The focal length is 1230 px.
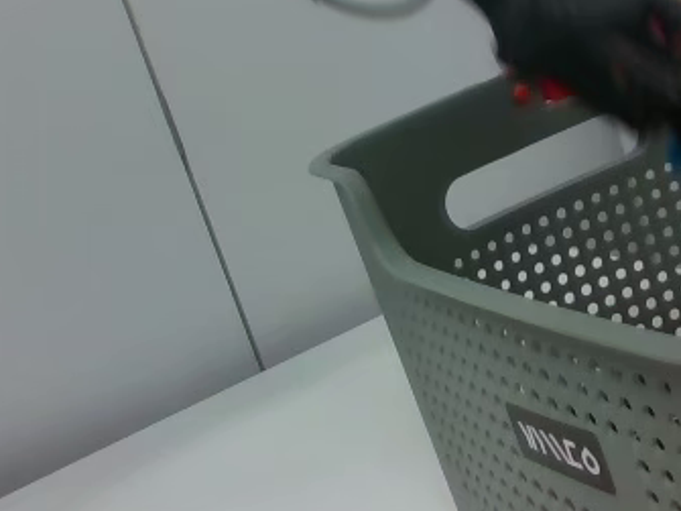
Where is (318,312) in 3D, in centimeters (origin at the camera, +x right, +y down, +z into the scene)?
(-1.7, 4.5, 96.5)

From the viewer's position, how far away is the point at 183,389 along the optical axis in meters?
0.94

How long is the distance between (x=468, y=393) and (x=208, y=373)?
48.3 cm

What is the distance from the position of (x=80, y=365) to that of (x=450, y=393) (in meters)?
0.47

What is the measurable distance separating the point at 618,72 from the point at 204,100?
1.669 ft

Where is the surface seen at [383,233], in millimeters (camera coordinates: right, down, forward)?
(17, -9, 493)

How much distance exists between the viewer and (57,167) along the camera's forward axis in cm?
87.4

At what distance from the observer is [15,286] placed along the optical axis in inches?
34.57

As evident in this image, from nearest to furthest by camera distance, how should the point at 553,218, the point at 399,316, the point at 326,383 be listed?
the point at 399,316
the point at 553,218
the point at 326,383

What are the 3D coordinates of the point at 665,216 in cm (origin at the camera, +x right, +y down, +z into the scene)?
(16.4, -2.0, 63.9)

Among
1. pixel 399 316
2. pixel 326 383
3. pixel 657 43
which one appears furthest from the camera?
pixel 326 383

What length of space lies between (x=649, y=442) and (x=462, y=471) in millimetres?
174

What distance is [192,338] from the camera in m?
0.93

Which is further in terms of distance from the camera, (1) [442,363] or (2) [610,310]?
(2) [610,310]

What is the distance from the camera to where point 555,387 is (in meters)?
0.41

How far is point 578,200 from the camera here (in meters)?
0.63

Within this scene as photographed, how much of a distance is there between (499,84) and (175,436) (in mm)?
376

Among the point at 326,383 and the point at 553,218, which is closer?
the point at 553,218

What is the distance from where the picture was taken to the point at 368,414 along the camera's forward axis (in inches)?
30.44

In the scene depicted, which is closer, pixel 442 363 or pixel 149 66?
pixel 442 363

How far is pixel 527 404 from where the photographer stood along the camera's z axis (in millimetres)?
433

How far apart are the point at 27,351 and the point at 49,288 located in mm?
49

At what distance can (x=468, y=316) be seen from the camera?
450mm
